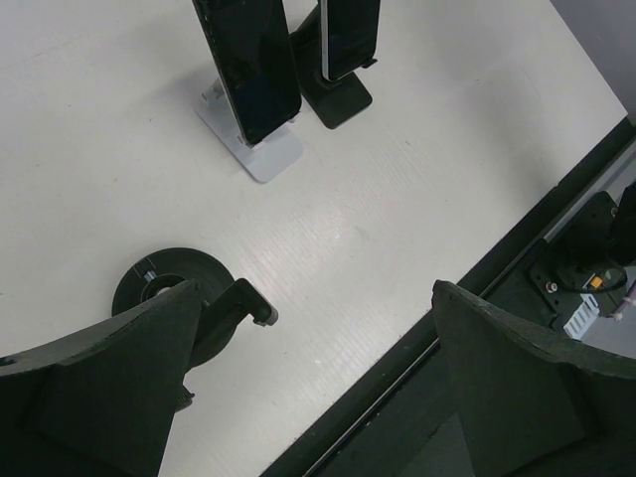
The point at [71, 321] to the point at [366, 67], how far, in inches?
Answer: 15.0
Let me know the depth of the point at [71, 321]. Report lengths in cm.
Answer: 33.8
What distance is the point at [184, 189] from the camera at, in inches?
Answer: 15.2
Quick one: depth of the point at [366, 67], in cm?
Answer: 42.0
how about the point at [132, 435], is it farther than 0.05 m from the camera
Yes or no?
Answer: yes
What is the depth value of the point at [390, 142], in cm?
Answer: 46.8
